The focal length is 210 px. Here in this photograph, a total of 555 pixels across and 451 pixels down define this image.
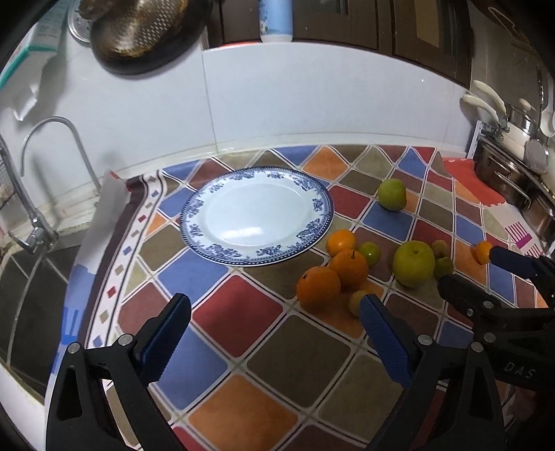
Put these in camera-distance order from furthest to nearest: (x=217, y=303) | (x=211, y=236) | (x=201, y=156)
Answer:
(x=201, y=156), (x=211, y=236), (x=217, y=303)

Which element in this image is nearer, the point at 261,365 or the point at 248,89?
the point at 261,365

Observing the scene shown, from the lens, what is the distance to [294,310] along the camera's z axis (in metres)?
0.196

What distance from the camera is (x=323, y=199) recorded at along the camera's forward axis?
0.298m

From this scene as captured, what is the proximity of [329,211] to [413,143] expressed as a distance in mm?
349

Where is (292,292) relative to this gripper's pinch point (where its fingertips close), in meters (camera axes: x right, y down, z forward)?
(0.018, 0.023, 0.080)

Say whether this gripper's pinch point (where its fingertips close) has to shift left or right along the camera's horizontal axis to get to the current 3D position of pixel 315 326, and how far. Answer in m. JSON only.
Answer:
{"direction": "right", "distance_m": 0.038}

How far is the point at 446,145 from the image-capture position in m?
0.418

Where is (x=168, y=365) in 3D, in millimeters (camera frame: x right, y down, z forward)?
(-100, 122, 155)

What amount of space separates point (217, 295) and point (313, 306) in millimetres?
100

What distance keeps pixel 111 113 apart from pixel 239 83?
25.4cm

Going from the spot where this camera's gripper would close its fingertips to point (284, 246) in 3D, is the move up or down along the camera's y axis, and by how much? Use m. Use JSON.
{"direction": "up", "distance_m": 0.022}

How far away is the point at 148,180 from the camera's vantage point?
35.4cm

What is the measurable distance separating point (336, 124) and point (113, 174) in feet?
1.471

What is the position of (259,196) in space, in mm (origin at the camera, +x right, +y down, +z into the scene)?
(-24, -61, 326)

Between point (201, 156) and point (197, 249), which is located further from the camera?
point (201, 156)

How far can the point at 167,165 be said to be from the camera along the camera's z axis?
359mm

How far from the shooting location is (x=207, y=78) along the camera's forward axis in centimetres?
27.6

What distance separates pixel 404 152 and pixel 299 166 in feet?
0.822

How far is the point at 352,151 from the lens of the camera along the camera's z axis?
38.0 centimetres

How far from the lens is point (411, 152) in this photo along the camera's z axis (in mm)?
387

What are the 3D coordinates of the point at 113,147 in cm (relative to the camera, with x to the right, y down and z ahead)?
(-32.7, -17.8, 31.5)

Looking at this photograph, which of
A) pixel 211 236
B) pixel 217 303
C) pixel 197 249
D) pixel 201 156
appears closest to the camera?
pixel 217 303

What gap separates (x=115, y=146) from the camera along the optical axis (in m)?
0.315

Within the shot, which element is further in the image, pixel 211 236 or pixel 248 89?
pixel 248 89

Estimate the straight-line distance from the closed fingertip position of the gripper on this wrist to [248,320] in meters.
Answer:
0.080
